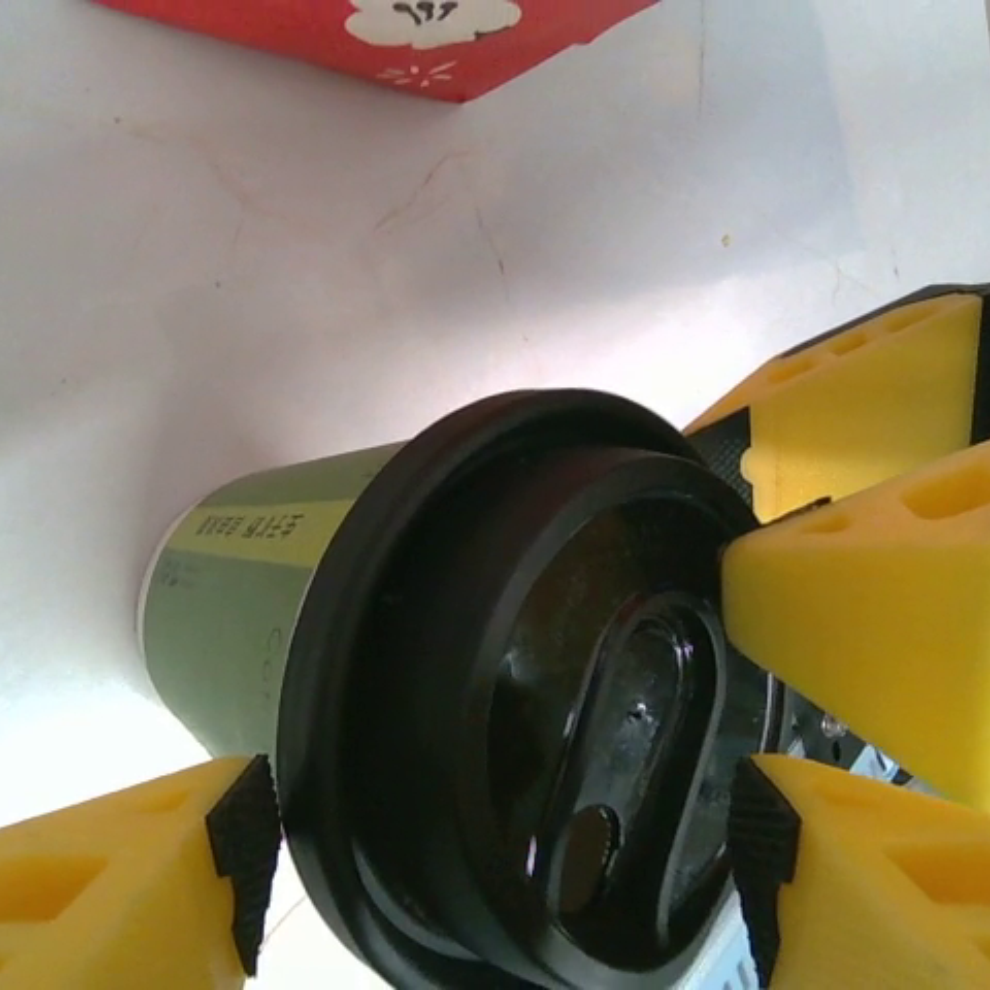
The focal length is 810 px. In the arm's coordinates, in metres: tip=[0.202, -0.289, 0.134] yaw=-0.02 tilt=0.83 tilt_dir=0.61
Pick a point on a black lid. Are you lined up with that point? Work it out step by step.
Black lid: at (508, 681)
Spot straight below the gripper: (501, 795)
Gap right in the picture: about 0.000 m
Gap up in the picture: about 0.014 m
Picture right, in the arm's axes = (cos(yaw), sin(yaw)) = (cos(-0.02), sin(-0.02)) = (1.000, -0.020)
Picture up, in the arm's axes = (-sin(yaw), cos(yaw)) = (0.020, 1.000)
Move = gap right * picture right + gap up * picture up = 0.000 * (1.000, -0.020) + 0.014 * (0.020, 1.000) = (0.000, 0.014) m
New position = tip + move = (0.202, -0.289) + (0.000, 0.014) = (0.202, -0.275) m
Length of the move = sqrt(0.000^2 + 0.014^2) = 0.014 m
Lined up (within 0.02 m)? 0.014 < 0.02, so yes
